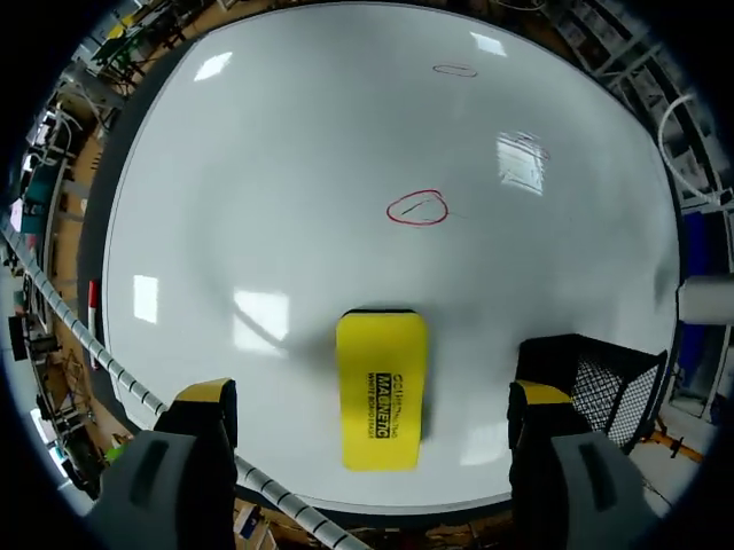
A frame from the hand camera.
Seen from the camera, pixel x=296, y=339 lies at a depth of 0.15 m.
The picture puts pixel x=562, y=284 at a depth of 0.15 m.
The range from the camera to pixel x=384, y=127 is 0.15 m.
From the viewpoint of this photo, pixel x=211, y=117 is 0.15 m away.
